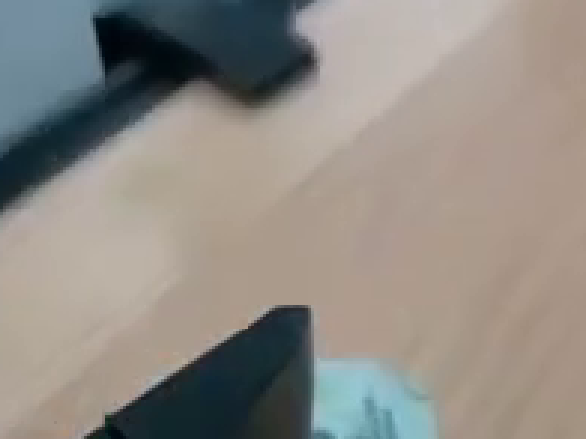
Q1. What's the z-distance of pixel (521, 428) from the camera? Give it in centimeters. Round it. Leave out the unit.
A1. 17

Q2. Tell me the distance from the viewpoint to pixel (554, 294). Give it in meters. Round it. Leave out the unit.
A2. 0.20

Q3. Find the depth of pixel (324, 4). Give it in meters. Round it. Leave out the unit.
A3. 0.27

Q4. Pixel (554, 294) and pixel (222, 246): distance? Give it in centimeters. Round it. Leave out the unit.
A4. 7

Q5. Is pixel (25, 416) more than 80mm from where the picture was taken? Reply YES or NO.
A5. YES

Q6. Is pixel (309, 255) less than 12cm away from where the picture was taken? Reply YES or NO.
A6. NO

